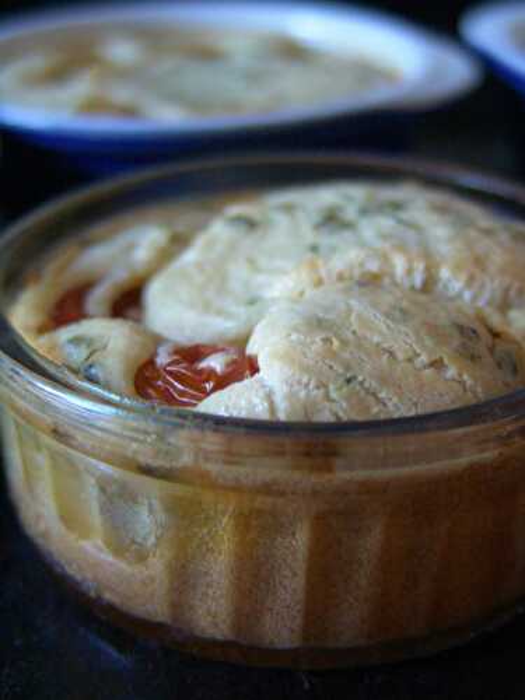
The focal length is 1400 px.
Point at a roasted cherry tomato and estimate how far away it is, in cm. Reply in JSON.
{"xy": [192, 374], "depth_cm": 26.0}
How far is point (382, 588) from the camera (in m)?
0.250
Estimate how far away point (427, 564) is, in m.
0.250
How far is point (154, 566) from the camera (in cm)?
25.2
